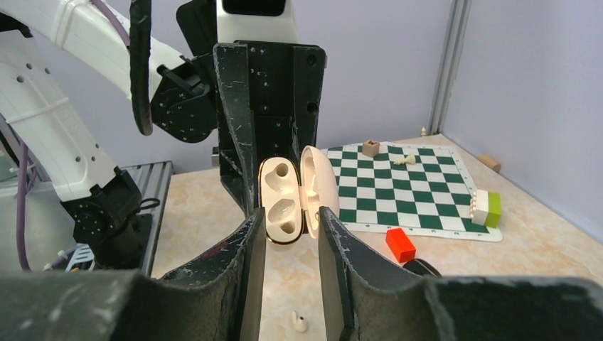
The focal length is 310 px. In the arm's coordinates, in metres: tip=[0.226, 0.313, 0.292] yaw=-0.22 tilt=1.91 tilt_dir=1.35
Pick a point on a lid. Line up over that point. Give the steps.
Lid: pixel (317, 174)
Where the gripper would land: (293, 238)
Gap right in the picture ≈ 0.012 m
Gap up in the picture ≈ 0.019 m
Picture right, in the arm's axes = (cos(yaw), sin(yaw)) = (cos(-0.22), sin(-0.22)) = (0.976, -0.218)
Picture up, in the arm's axes = (-sin(yaw), cos(yaw)) = (0.218, 0.976)
Move = gap right × picture right + gap up × picture up = 0.012 × (0.976, -0.218) + 0.019 × (0.218, 0.976) = (0.016, 0.016) m
New position = tip + move = (0.226, 0.313) + (0.016, 0.016) = (0.242, 0.329) m
Length of the move = √(0.016² + 0.016²) = 0.023 m
Lined up before moving (within 0.02 m)? 0.023 ≥ 0.02, so no
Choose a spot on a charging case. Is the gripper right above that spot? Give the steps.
Charging case: pixel (291, 199)
Where the gripper would land: (293, 238)
Gap right in the picture ≈ -0.002 m
Gap up in the picture ≈ 0.016 m
Picture right, in the arm's axes = (cos(yaw), sin(yaw)) = (cos(-0.22), sin(-0.22)) = (0.976, -0.218)
Picture up, in the arm's axes = (-sin(yaw), cos(yaw)) = (0.218, 0.976)
Move = gap right × picture right + gap up × picture up = -0.002 × (0.976, -0.218) + 0.016 × (0.218, 0.976) = (0.002, 0.016) m
New position = tip + move = (0.226, 0.313) + (0.002, 0.016) = (0.228, 0.329) m
Length of the move = √(0.002² + 0.016²) = 0.016 m
Lined up (within 0.02 m)? 0.016 < 0.02, so yes
